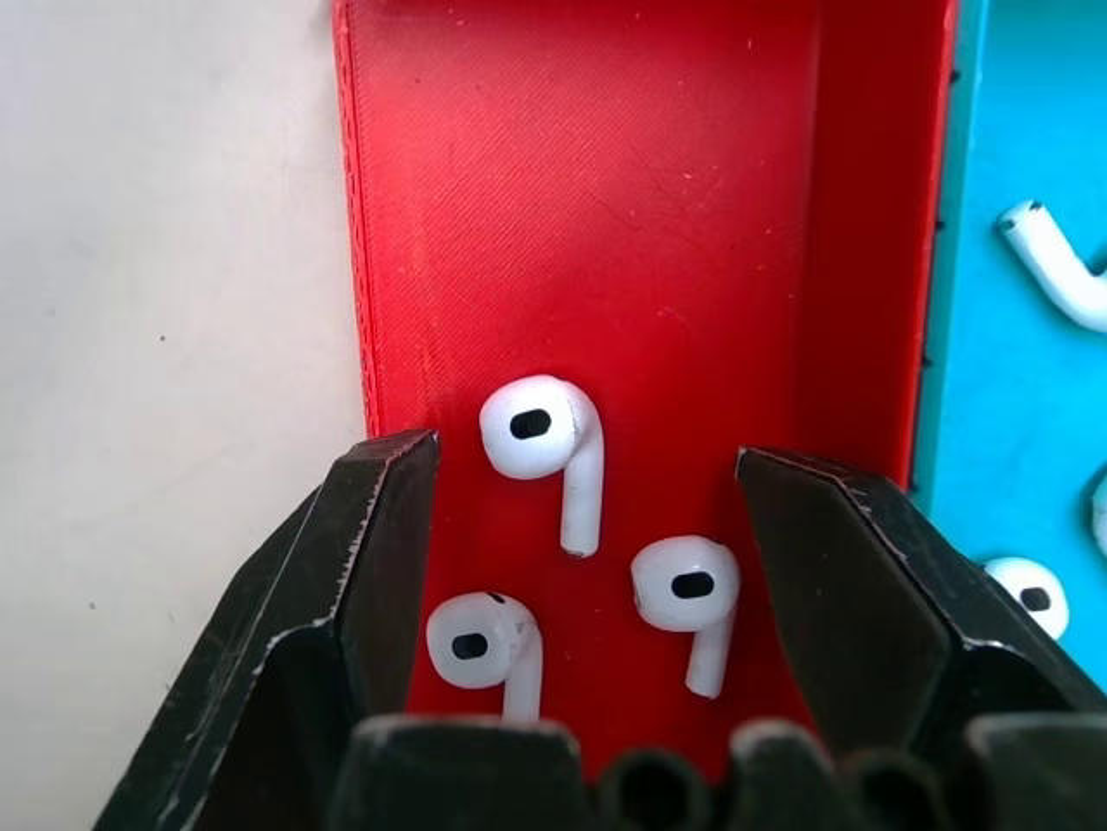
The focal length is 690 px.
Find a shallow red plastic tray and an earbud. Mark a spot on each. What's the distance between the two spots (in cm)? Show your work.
Shallow red plastic tray: at (659, 203), depth ≈ 10.5 cm
Earbud: at (540, 425), depth ≈ 10.2 cm
Difference across the image ≈ 3.9 cm
Depth difference = 10.5 − 10.2 = 0.3 cm
Total distance = √(difference across the image² + depth difference²) = √(3.9² + 0.3²) = 3.9 cm
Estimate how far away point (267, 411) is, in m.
0.108
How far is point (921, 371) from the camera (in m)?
0.083
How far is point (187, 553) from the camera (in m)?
0.111
